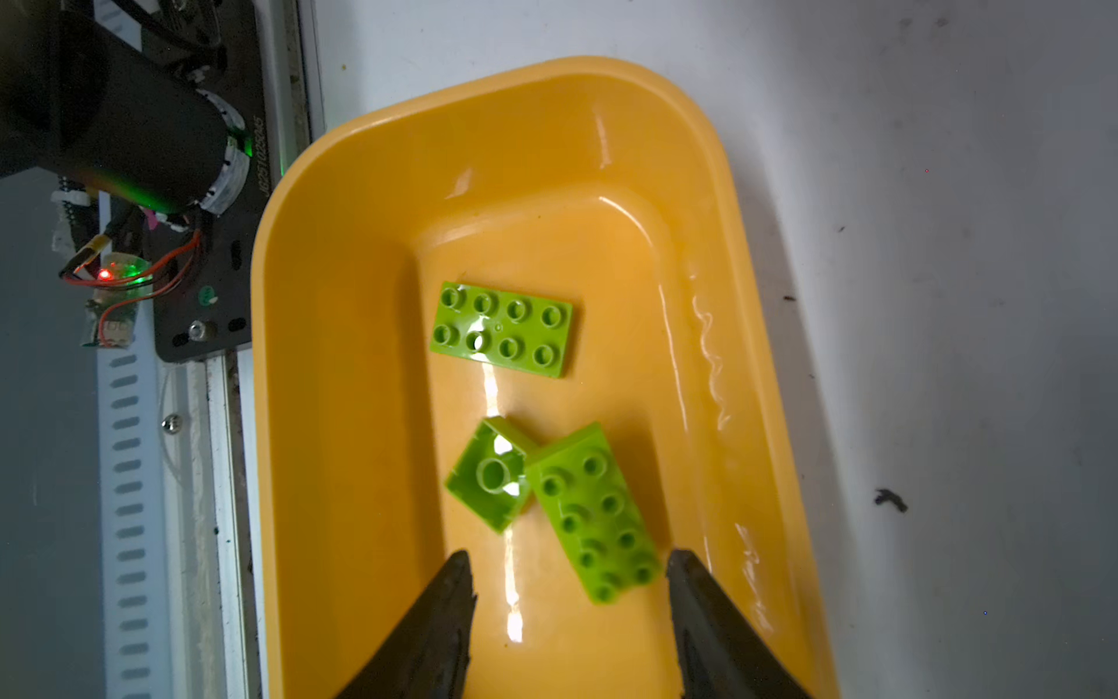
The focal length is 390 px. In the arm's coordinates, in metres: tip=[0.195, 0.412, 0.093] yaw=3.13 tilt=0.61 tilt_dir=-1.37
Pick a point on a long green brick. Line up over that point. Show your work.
Long green brick: pixel (593, 514)
Where the gripper would land: (582, 513)
Offset right in the image ≈ 0.004 m
Offset up in the image ≈ -0.001 m
Image right, in the arm's axes = (cos(yaw), sin(yaw)) = (cos(3.13), sin(3.13)) = (-1.000, 0.012)
Image up, in the arm's axes = (-sin(yaw), cos(yaw)) = (-0.012, -1.000)
Move = offset right · image right + offset up · image up = 0.004 · (-1.000, 0.012) + (-0.001) · (-0.012, -1.000) = (-0.004, 0.001) m
Goal = tip + move = (0.195, 0.412) + (-0.004, 0.001) = (0.191, 0.413) m
Length of the move = √((-0.004)² + 0.001²) = 0.004 m
Already lined up (within 0.02 m)? 0.004 < 0.02, so yes
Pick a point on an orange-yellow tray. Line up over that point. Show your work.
Orange-yellow tray: pixel (266, 363)
Where the gripper would land: (582, 513)
Offset right in the image ≈ -0.104 m
Offset up in the image ≈ 0.050 m
Image right, in the arm's axes = (cos(yaw), sin(yaw)) = (cos(3.13), sin(3.13)) = (-1.000, 0.012)
Image up, in the arm's axes = (-sin(yaw), cos(yaw)) = (-0.012, -1.000)
Move = offset right · image right + offset up · image up = -0.104 · (-1.000, 0.012) + 0.050 · (-0.012, -1.000) = (0.103, -0.051) m
Goal = tip + move = (0.195, 0.412) + (0.103, -0.051) = (0.298, 0.361) m
Length of the move = √(0.103² + (-0.051)²) = 0.115 m
Already lined up (within 0.02 m)? 0.115 ≥ 0.02, so no
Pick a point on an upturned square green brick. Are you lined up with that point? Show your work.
Upturned square green brick: pixel (491, 475)
Where the gripper would land: (582, 513)
Offset right in the image ≈ -0.040 m
Offset up in the image ≈ 0.010 m
Image right, in the arm's axes = (cos(yaw), sin(yaw)) = (cos(3.13), sin(3.13)) = (-1.000, 0.012)
Image up, in the arm's axes = (-sin(yaw), cos(yaw)) = (-0.012, -1.000)
Move = offset right · image right + offset up · image up = -0.040 · (-1.000, 0.012) + 0.010 · (-0.012, -1.000) = (0.040, -0.010) m
Goal = tip + move = (0.195, 0.412) + (0.040, -0.010) = (0.235, 0.402) m
Length of the move = √(0.040² + (-0.010)²) = 0.041 m
Lined up (within 0.02 m)? 0.041 ≥ 0.02, so no
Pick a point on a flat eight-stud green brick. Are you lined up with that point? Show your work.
Flat eight-stud green brick: pixel (501, 329)
Where the gripper would land: (582, 513)
Offset right in the image ≈ -0.038 m
Offset up in the image ≈ 0.069 m
Image right, in the arm's axes = (cos(yaw), sin(yaw)) = (cos(3.13), sin(3.13)) = (-1.000, 0.012)
Image up, in the arm's axes = (-sin(yaw), cos(yaw)) = (-0.012, -1.000)
Move = offset right · image right + offset up · image up = -0.038 · (-1.000, 0.012) + 0.069 · (-0.012, -1.000) = (0.037, -0.069) m
Goal = tip + move = (0.195, 0.412) + (0.037, -0.069) = (0.232, 0.343) m
Length of the move = √(0.037² + (-0.069)²) = 0.078 m
Lined up (within 0.02 m)? 0.078 ≥ 0.02, so no
